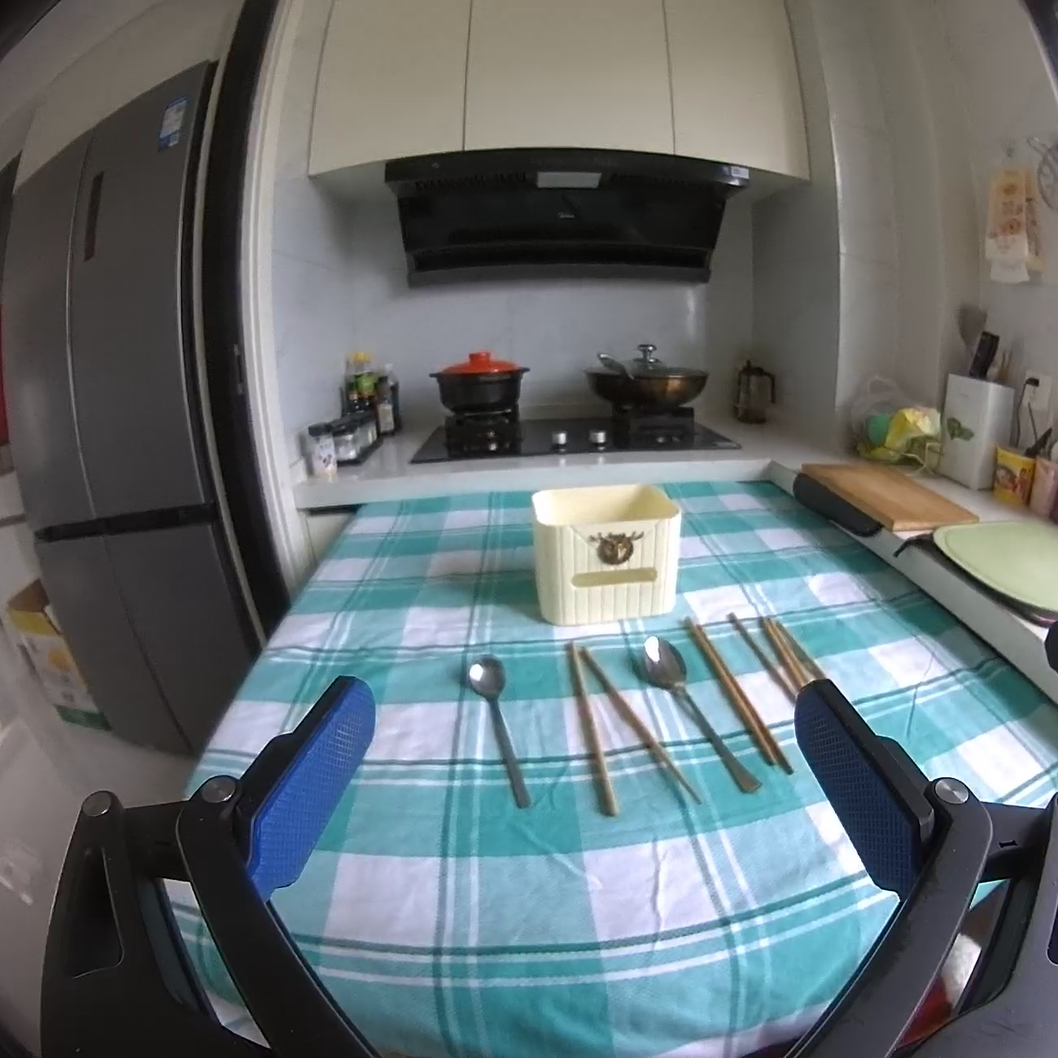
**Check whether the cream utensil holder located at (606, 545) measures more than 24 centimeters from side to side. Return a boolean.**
false

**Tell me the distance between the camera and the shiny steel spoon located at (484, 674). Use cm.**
46.8

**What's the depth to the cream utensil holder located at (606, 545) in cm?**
54.3

